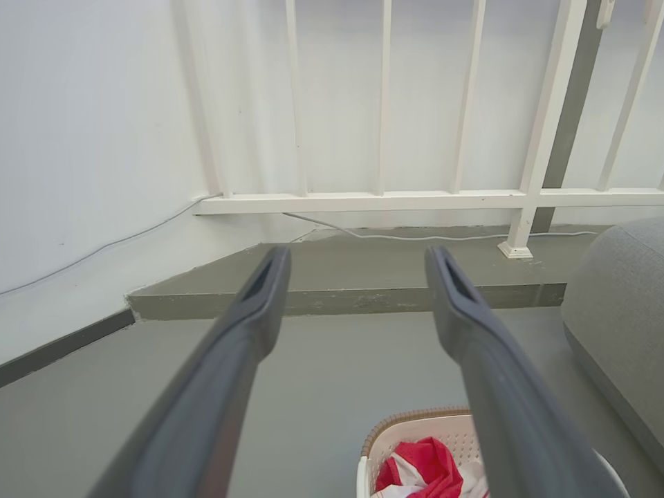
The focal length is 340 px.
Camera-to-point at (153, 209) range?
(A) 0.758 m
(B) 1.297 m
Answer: A
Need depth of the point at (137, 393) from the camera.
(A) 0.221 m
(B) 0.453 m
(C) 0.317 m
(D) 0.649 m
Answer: D
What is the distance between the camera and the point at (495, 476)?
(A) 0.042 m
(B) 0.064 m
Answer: B
